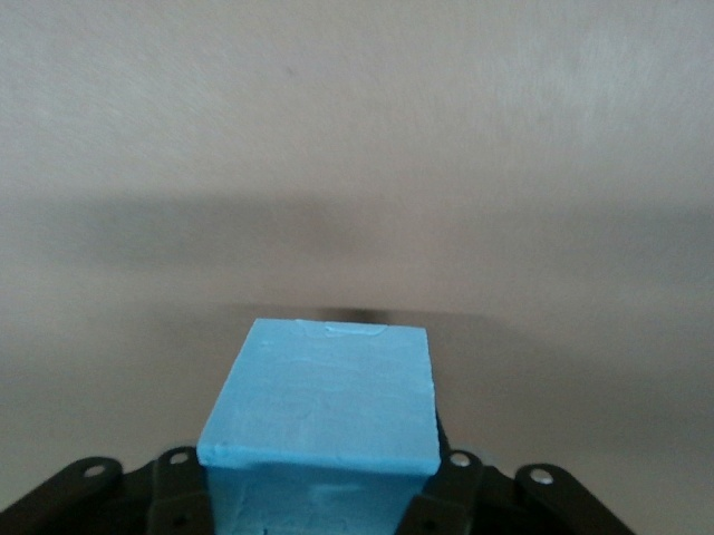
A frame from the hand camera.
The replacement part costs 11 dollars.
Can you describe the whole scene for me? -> A light blue block sits between two black gripper fingers at the bottom of the view. Behind it is a plain greyish-beige surface with soft shadows across it. Nothing else is in view.
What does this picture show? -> It shows a robot gripper with a blue block between its fingers, against a plain, pale surface.
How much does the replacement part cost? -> 11 dollars
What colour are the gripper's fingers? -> Black
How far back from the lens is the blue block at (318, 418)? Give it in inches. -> approx. 4.8 inches
